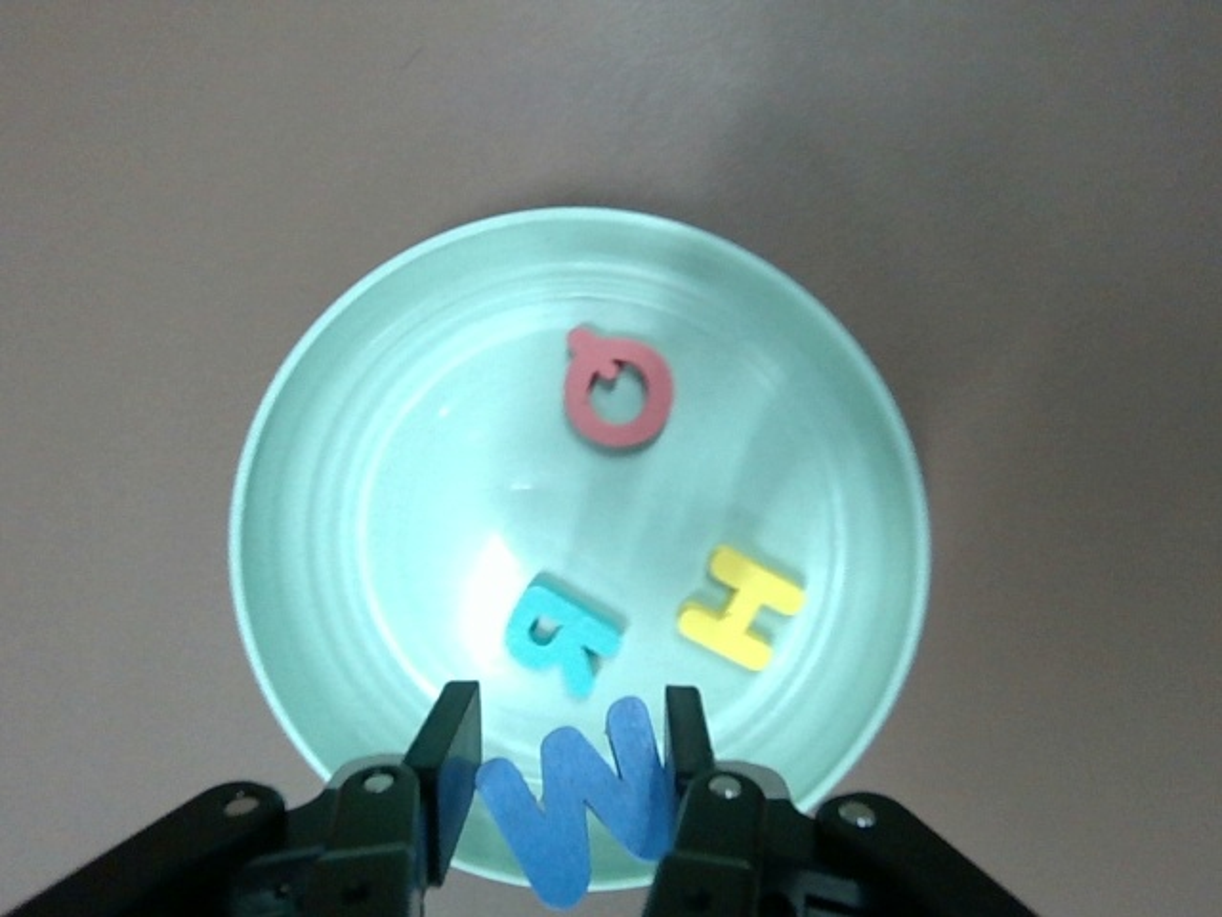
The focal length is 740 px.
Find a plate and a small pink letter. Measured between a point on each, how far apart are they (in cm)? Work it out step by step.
Plate: pixel (422, 476), depth ≈ 23.0 cm
Small pink letter: pixel (600, 358), depth ≈ 21.8 cm
Gap across the image ≈ 6.6 cm
Depth gap = 23.0 - 21.8 = 1.2 cm
Straight-line distance = √(gap across the image² + depth gap²) = √(6.6² + 1.2²) = 6.7 cm
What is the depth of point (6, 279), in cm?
23.3
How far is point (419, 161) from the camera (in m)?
0.22
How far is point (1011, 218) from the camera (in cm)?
22.1
